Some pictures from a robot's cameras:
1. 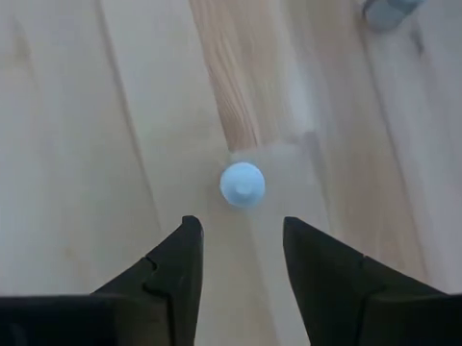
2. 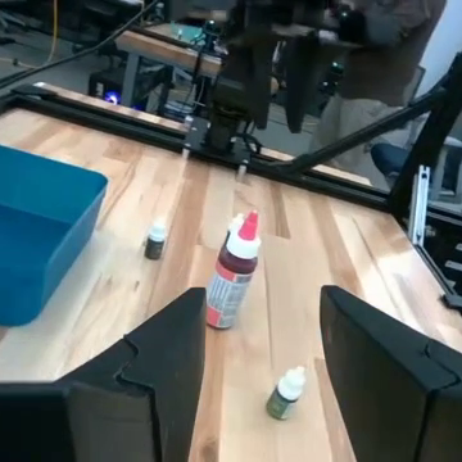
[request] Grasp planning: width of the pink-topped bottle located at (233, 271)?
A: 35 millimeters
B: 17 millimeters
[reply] A
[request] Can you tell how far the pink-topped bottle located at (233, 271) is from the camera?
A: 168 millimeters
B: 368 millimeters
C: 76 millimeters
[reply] B
